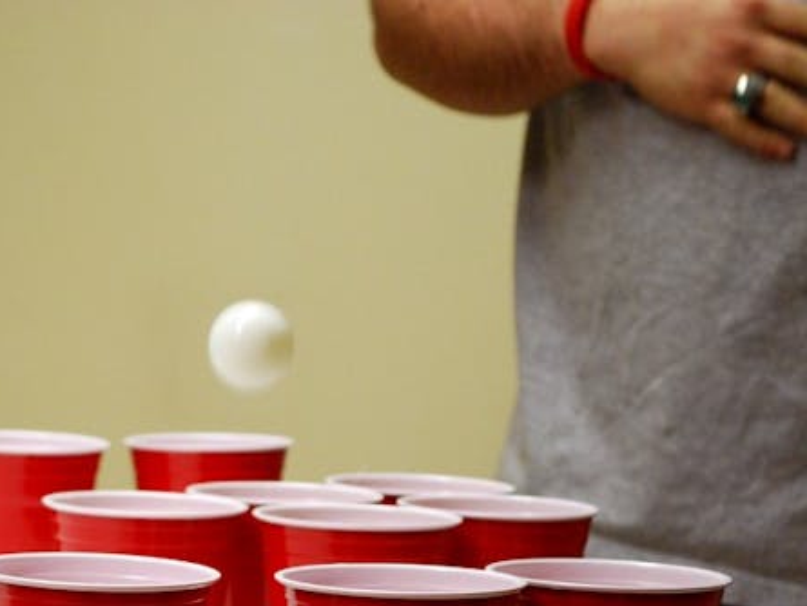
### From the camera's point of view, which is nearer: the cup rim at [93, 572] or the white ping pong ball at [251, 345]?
The cup rim

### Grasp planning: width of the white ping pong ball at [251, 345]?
Around 0.04 meters

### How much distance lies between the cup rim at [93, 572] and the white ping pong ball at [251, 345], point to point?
Around 0.43 meters

